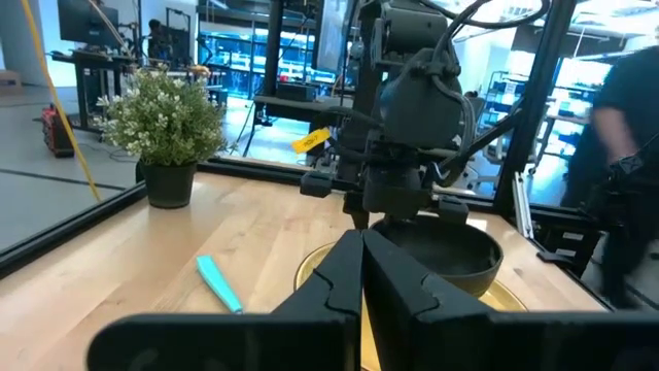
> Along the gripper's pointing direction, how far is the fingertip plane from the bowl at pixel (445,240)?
27.9 centimetres
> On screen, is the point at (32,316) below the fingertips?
yes
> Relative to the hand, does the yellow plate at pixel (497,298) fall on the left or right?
right
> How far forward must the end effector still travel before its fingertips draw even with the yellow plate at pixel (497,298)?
24.3 centimetres
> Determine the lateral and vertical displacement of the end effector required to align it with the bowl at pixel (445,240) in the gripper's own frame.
right by 13.3 centimetres / down by 15.1 centimetres
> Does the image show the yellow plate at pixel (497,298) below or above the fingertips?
below
